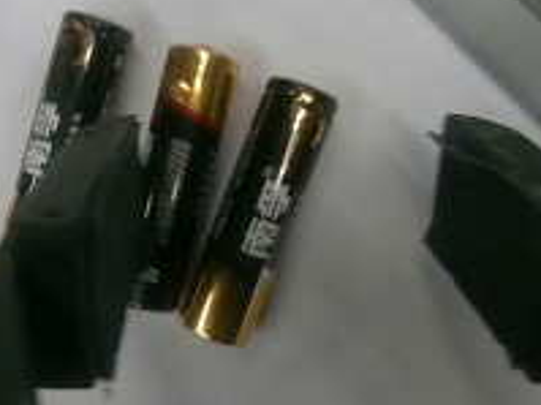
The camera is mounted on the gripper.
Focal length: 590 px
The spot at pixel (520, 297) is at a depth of 75mm.
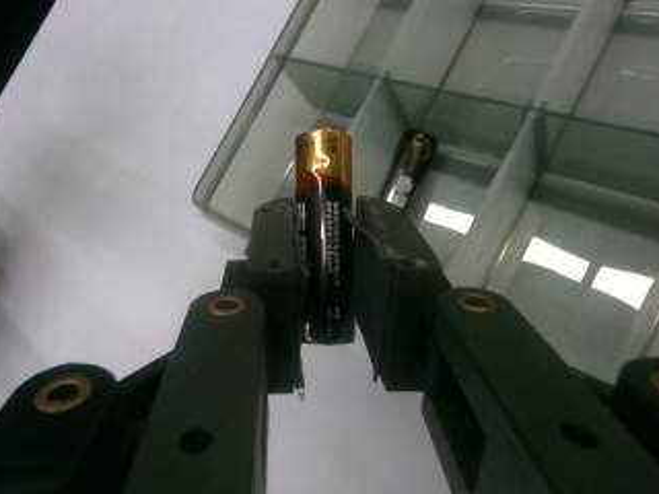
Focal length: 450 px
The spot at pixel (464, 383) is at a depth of 64mm.
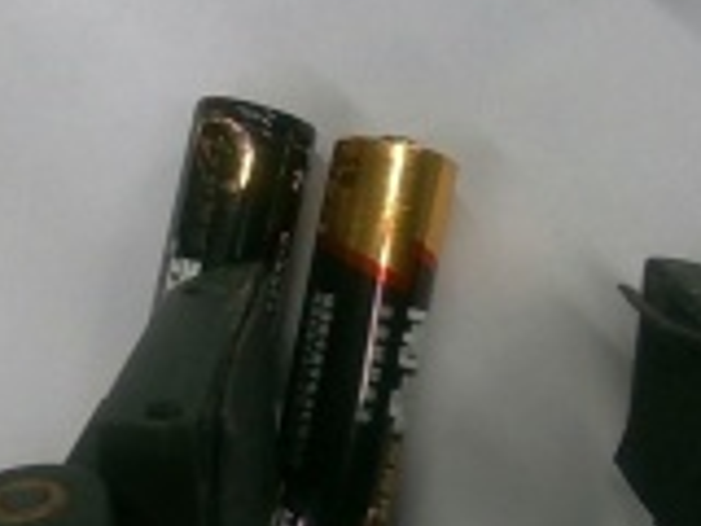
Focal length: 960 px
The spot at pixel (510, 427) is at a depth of 112mm.
